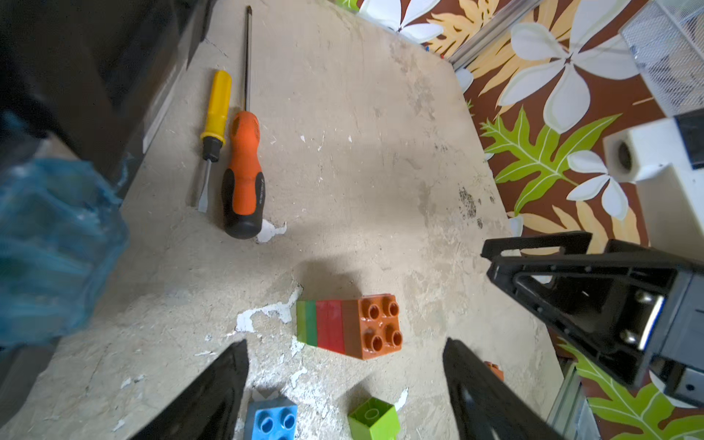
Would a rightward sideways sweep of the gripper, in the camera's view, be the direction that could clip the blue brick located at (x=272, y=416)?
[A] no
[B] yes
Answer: A
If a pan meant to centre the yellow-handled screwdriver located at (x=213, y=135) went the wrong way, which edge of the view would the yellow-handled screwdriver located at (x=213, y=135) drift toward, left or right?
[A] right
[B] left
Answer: B
